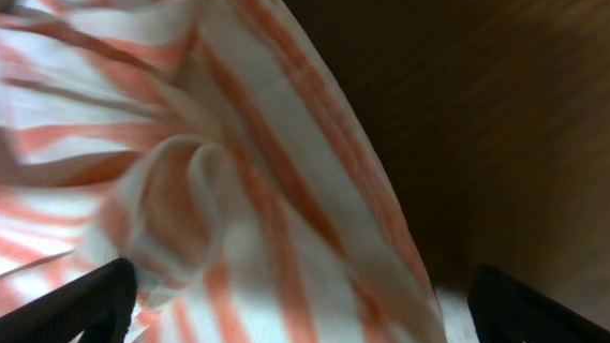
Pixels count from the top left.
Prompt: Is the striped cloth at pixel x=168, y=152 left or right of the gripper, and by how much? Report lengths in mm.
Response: Left 43 mm.

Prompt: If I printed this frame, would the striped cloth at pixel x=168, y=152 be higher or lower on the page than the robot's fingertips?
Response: Higher.

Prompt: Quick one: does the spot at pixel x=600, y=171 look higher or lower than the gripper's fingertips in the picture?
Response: Higher.

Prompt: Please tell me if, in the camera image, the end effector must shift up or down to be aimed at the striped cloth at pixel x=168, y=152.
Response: Up.

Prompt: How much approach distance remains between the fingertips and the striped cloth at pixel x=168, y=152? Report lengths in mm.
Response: 30 mm.

